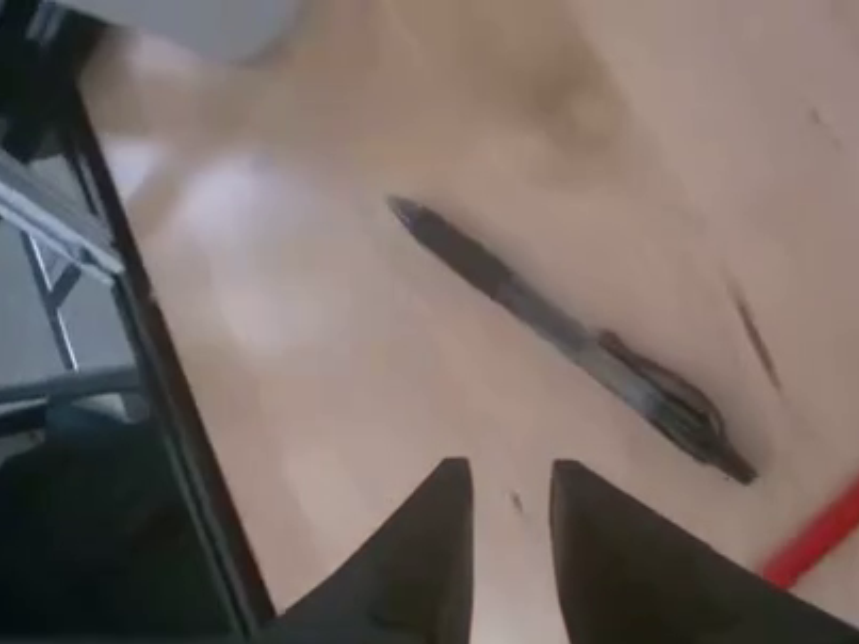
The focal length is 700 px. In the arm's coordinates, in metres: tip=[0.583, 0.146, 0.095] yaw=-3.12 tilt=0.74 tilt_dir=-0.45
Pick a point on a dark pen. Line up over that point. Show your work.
Dark pen: at (672, 404)
Where the gripper would land: (713, 438)
Error right in the picture ≈ -0.010 m
Error up in the picture ≈ 0.008 m
Picture right, in the arm's axes = (cos(yaw), sin(yaw)) = (cos(-3.12), sin(-3.12)) = (-1.000, -0.022)
Picture up, in the arm's axes = (-sin(yaw), cos(yaw)) = (0.022, -1.000)
Move = error right × picture right + error up × picture up = -0.010 × (-1.000, -0.022) + 0.008 × (0.022, -1.000) = (0.010, -0.008) m
Target = tip + move = (0.583, 0.146) + (0.010, -0.008) = (0.593, 0.138) m
Distance to move = √(0.010² + (-0.008)²) = 0.013 m
Lined up before the move (within 0.02 m)? 0.013 < 0.02, so yes
